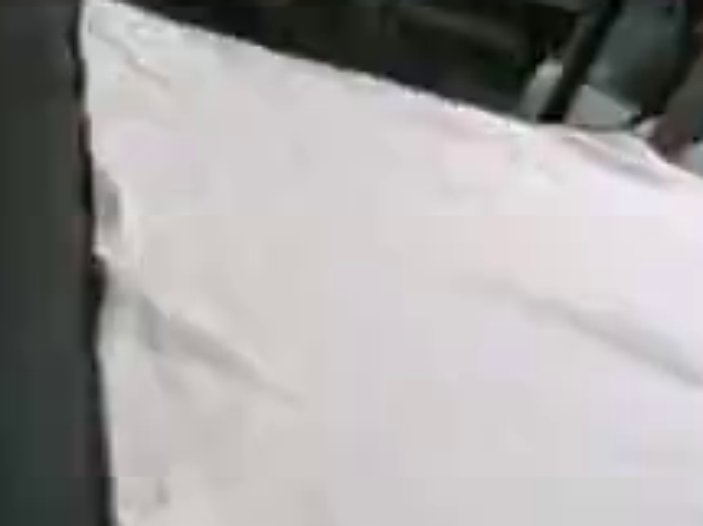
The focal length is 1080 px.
### Depth comparison between the point at [21, 50] and the point at [27, 204]: which is farther?
point at [21, 50]

### If I drew a straight line from the point at [21, 50] to the point at [308, 328], how long would it be? I need it in cm. Digits only.
25.8

### The point at [188, 102] vs the point at [266, 361], which is nearer the lens?
point at [266, 361]

### For this image, determine the depth of the point at [27, 357]. I need it in cm. Digits only.
35.3

### Can you measure the point at [188, 102] to the point at [27, 204]? I need it in cm. Digits only.
16.6

